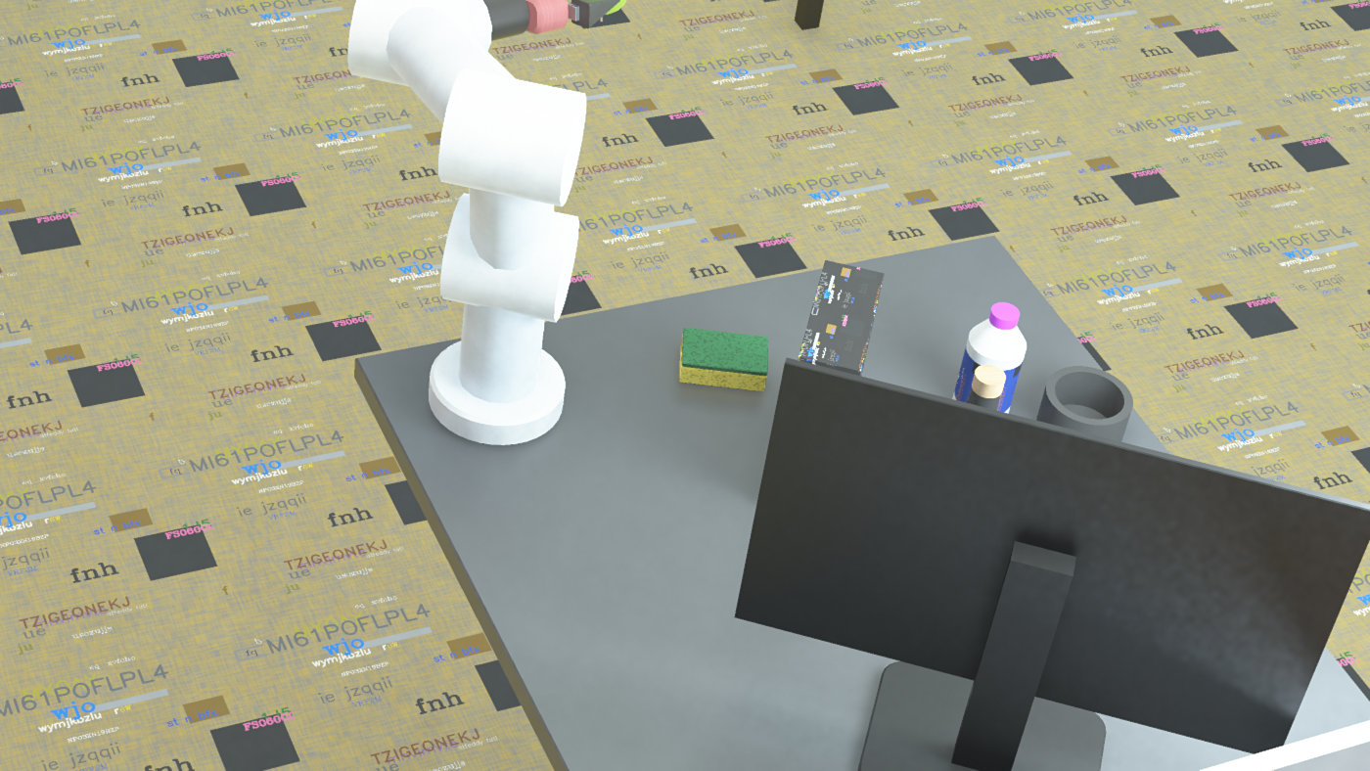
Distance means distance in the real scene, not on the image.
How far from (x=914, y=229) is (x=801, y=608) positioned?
2256 mm

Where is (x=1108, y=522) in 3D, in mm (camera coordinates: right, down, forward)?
(362, 118, 2221)

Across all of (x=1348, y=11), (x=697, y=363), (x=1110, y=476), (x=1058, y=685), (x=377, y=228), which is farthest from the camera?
(x=1348, y=11)

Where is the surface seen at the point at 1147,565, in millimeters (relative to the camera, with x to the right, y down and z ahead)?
(399, 155, 2240)

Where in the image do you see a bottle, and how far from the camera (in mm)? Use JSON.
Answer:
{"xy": [995, 350], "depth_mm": 2731}

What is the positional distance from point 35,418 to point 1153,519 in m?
2.210

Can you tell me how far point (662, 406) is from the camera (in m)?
2.754

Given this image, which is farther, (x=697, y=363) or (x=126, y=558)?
(x=126, y=558)

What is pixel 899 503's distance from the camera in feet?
7.425

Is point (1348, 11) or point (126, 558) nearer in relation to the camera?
point (126, 558)

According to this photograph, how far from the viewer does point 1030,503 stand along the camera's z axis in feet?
7.308

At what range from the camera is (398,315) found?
4.212 m

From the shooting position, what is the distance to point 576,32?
16.030ft

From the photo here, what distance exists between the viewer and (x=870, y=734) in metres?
2.430

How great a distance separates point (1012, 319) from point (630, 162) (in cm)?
195.8

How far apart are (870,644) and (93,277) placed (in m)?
2.170

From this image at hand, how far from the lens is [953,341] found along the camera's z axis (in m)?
2.895

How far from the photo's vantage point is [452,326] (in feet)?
13.806
